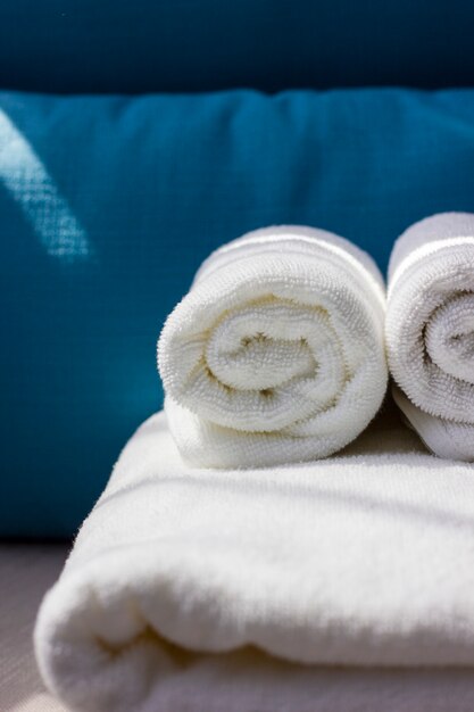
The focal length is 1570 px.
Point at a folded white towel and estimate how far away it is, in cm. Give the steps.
Position in the image: (274, 349)
Edges: (197, 465), (349, 242)
Size in pixels = sqrt((349 - 197)^2 + (465 - 242)^2) = 270 px
Physical size ≈ 11.0 cm
Depth = focal length * physical size / size in pixels = 1570 * 11.0 / 270 = 64.0 cm
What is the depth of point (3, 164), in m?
0.80
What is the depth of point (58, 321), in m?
0.79
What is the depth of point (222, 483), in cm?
61.4
